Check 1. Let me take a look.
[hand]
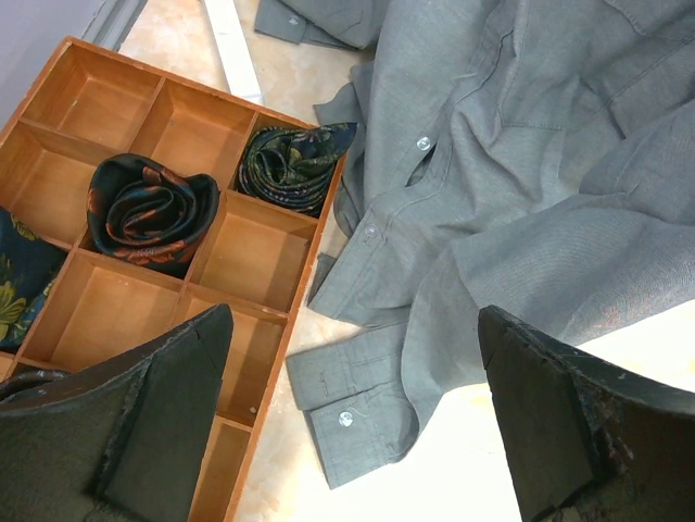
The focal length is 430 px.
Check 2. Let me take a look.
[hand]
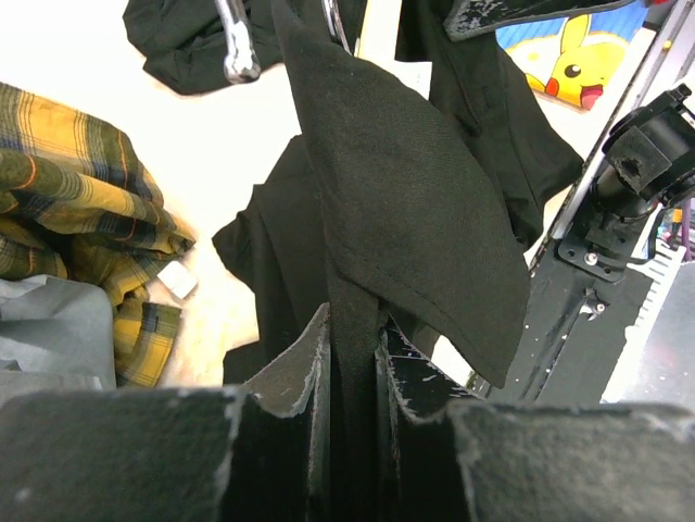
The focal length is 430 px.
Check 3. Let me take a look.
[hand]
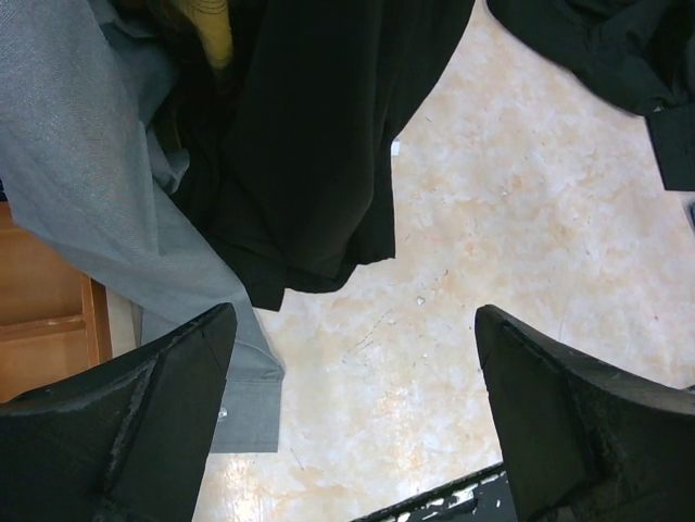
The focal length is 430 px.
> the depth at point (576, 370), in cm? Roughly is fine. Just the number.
9
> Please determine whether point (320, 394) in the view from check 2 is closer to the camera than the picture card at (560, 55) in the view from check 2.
Yes.
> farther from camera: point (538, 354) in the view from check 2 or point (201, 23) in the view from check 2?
point (201, 23) in the view from check 2
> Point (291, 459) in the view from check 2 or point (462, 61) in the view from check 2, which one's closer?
point (291, 459) in the view from check 2
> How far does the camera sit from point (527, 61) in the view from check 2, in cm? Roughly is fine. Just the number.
53
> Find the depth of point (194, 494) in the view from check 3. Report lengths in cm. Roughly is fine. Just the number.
11
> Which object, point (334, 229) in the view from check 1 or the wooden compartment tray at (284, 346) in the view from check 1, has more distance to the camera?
point (334, 229) in the view from check 1
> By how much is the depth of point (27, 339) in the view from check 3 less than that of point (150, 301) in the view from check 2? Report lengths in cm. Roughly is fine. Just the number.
21
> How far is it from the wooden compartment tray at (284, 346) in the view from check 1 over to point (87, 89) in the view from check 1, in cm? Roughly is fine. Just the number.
31
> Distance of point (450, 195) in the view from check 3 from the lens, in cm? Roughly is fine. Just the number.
46
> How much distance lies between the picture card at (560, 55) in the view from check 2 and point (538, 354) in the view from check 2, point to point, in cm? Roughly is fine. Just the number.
37
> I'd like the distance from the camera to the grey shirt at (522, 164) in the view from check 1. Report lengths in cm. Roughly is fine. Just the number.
30
